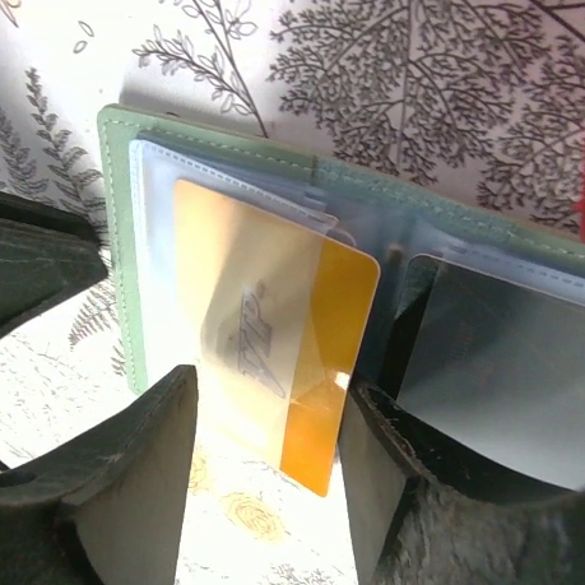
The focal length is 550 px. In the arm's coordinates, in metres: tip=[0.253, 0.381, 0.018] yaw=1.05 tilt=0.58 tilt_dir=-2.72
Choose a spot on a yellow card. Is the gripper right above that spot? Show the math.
Yellow card: pixel (258, 291)
Where the gripper would land: (266, 378)
Error right in the picture ≈ -0.002 m
Error up in the picture ≈ 0.026 m
Picture right, in the arm's axes = (cos(yaw), sin(yaw)) = (cos(1.05), sin(1.05)) = (0.498, 0.867)
Picture up, in the arm's axes = (-sin(yaw), cos(yaw)) = (-0.867, 0.498)
Move = error right × picture right + error up × picture up = -0.002 × (0.498, 0.867) + 0.026 × (-0.867, 0.498) = (-0.024, 0.011) m
New position = tip + move = (0.253, 0.381) + (-0.024, 0.011) = (0.229, 0.392) m
Length of the move = √((-0.024)² + 0.011²) = 0.026 m
Lined up (within 0.02 m)? 0.026 ≥ 0.02, so no
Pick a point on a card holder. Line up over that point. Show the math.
Card holder: pixel (119, 230)
Where the gripper would land: (266, 378)
Error right in the picture ≈ -0.052 m
Error up in the picture ≈ 0.030 m
Picture right, in the arm's axes = (cos(yaw), sin(yaw)) = (cos(1.05), sin(1.05)) = (0.498, 0.867)
Picture up, in the arm's axes = (-sin(yaw), cos(yaw)) = (-0.867, 0.498)
Move = error right × picture right + error up × picture up = -0.052 × (0.498, 0.867) + 0.030 × (-0.867, 0.498) = (-0.052, -0.030) m
New position = tip + move = (0.253, 0.381) + (-0.052, -0.030) = (0.201, 0.351) m
Length of the move = √((-0.052)² + (-0.030)²) = 0.060 m
Already lined up (within 0.02 m)? 0.060 ≥ 0.02, so no
